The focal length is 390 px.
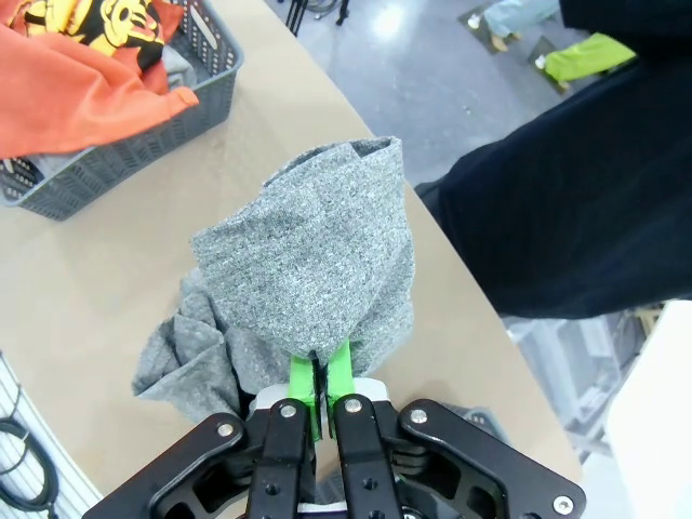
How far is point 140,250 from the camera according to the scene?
1.430 ft

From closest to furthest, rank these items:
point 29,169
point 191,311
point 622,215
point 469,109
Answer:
point 191,311
point 622,215
point 29,169
point 469,109

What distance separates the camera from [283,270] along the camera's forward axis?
0.393 ft

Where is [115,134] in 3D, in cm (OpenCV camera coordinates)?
(-21.6, -12.7, 31.0)

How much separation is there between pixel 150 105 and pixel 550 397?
178.7cm

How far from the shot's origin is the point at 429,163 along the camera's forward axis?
156.9 centimetres

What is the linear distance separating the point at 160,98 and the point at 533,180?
0.439 m

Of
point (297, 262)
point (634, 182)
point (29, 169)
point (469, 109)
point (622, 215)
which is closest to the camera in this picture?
point (297, 262)

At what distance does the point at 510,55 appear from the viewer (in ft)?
5.936

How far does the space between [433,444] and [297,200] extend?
79 millimetres

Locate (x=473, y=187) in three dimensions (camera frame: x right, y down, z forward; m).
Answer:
(0.197, -0.127, 0.579)

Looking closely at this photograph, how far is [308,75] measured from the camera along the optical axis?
52.0cm

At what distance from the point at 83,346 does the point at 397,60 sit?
5.505 ft

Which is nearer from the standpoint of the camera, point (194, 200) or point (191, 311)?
point (191, 311)

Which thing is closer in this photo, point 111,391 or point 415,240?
point 111,391

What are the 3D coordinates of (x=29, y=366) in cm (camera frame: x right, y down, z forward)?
(-40.5, 12.3, 37.7)

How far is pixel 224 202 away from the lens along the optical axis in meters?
0.470

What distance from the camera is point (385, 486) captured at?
2.89 inches

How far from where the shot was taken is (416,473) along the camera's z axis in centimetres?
9.6

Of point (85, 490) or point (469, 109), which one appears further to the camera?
point (469, 109)

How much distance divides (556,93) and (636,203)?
6.677ft

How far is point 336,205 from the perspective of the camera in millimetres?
122

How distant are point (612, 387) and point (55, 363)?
88.01 inches
